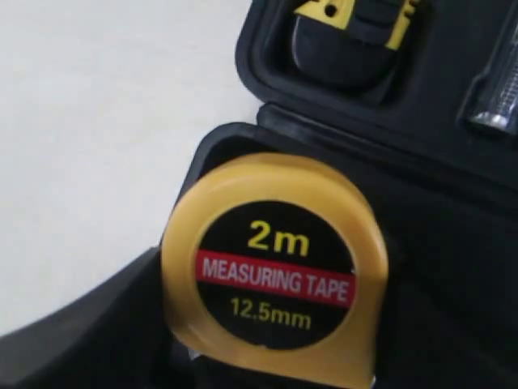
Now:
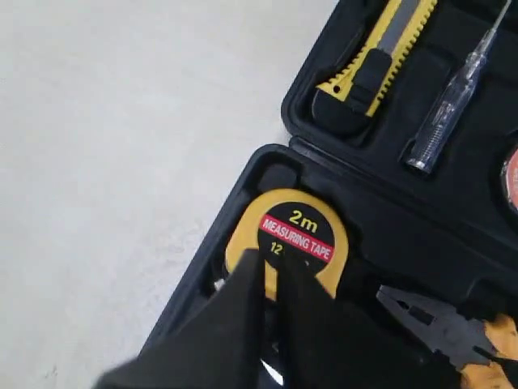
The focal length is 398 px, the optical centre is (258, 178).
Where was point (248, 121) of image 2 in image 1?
[199, 90]
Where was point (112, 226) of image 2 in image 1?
[24, 277]
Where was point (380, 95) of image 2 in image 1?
[407, 8]
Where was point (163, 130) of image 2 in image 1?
[75, 124]
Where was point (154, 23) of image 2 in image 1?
out of view
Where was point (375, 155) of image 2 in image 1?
[414, 116]
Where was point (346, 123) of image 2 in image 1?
[354, 67]
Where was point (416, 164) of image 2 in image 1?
[491, 121]
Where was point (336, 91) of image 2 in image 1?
[330, 13]
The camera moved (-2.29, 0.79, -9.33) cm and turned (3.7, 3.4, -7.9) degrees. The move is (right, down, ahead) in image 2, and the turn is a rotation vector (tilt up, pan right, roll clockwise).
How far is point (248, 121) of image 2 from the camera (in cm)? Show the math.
Same point in image 1: (199, 90)
Lens distortion: small
Without the rotation = (199, 90) rotated by (-3.7, -3.4, 7.9) degrees = (187, 107)
Disparity in x = 187 - 248 = -61 px
Pixels from centre = 187 - 258 = -71 px
Depth = (focal length * move right - pixels from centre * move ahead) / disparity = (398 * (-2.29) - (-71) * (-9.33)) / (-61) = (-911.42 - 662.43) / (-61) = -1573.85 / (-61) = 25.8 cm
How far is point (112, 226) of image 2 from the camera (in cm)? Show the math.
Same point in image 1: (24, 277)
Lens distortion: small
Without the rotation = (24, 277) rotated by (-3.7, -3.4, 7.9) degrees = (-27, 272)
Disparity in x = -27 - 112 = -139 px
Pixels from centre = -27 - 258 = -285 px
Depth = (focal length * move right - pixels from centre * move ahead) / disparity = (398 * (-2.29) - (-285) * (-9.33)) / (-139) = (-911.42 - 2659.05) / (-139) = -3570.47 / (-139) = 25.7 cm
